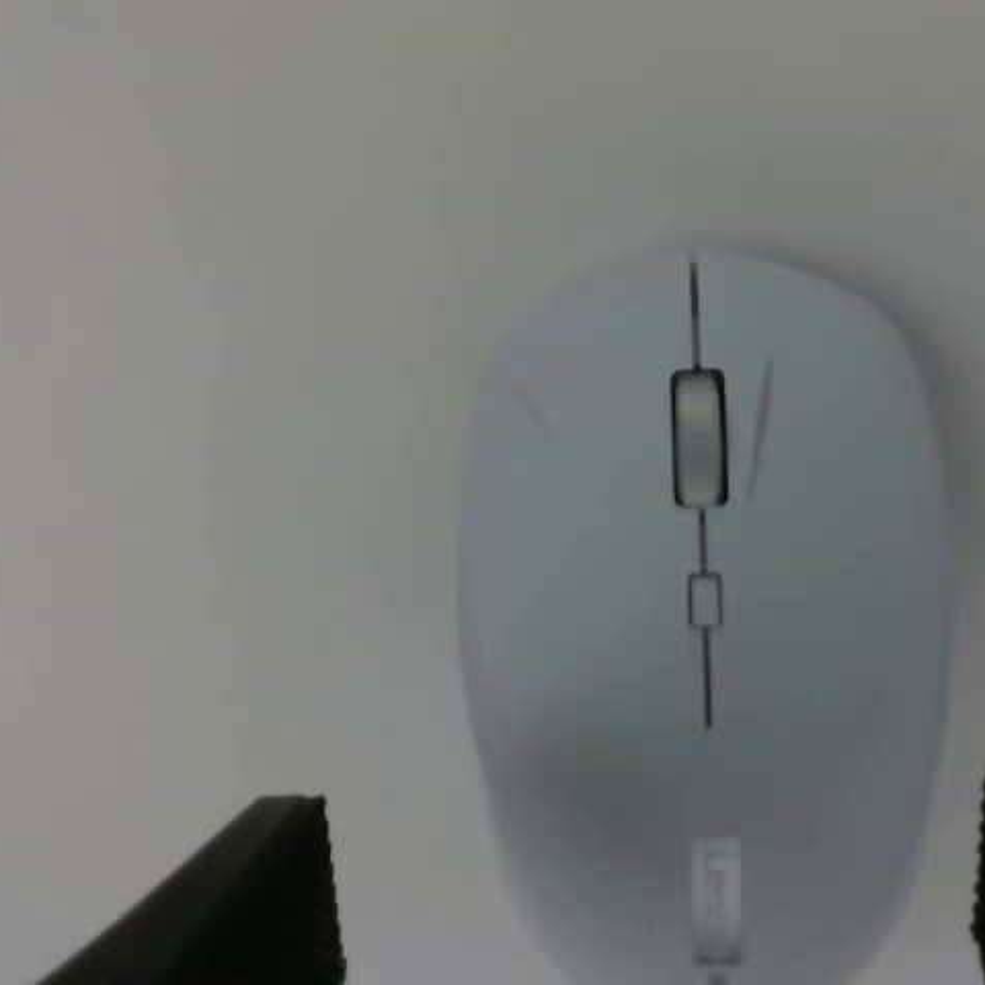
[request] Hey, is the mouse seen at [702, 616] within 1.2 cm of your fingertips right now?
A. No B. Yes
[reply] A
